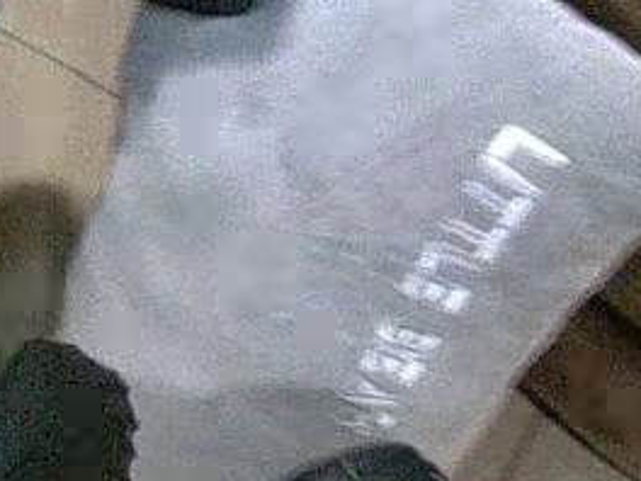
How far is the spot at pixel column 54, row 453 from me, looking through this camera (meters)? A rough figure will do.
0.08 meters

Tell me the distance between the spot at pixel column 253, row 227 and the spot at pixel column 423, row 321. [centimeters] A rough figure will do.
8 centimeters

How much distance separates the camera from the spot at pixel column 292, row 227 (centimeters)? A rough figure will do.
41 centimeters

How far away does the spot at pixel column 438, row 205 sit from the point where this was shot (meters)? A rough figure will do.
0.37 meters

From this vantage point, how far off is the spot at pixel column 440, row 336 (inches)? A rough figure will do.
15 inches

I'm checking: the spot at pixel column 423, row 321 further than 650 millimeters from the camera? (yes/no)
no

